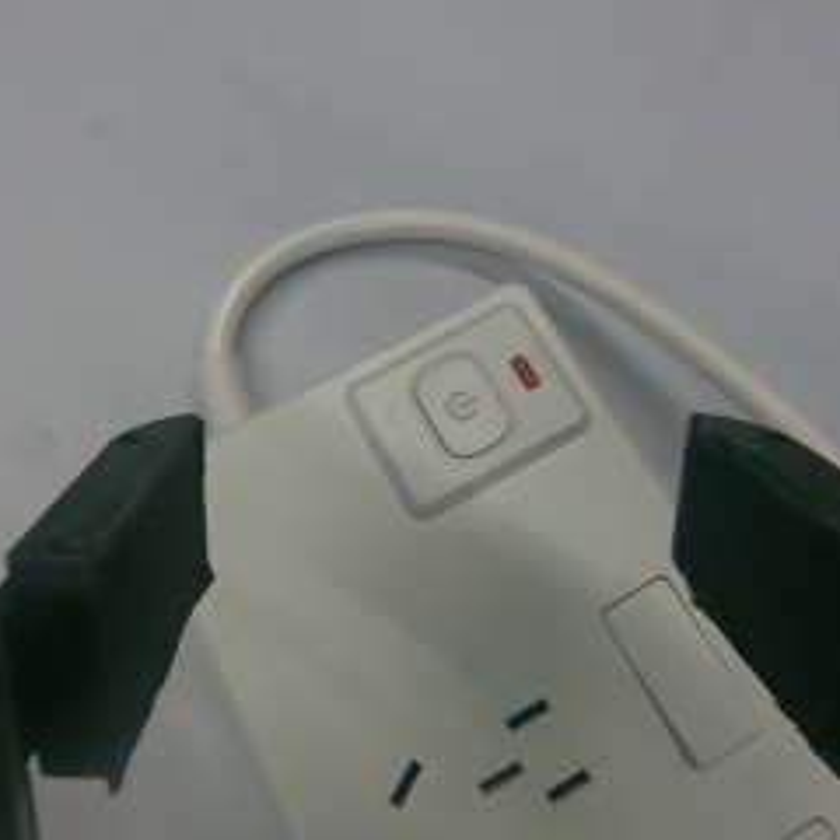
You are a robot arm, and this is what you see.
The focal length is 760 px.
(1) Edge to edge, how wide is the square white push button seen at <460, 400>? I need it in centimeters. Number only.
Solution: 1.3
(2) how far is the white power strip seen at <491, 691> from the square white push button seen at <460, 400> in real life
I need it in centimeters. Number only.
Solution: 5.1
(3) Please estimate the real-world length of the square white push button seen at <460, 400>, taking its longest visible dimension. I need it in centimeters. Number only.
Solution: 1.8
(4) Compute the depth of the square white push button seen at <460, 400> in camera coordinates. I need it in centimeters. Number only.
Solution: 14.0
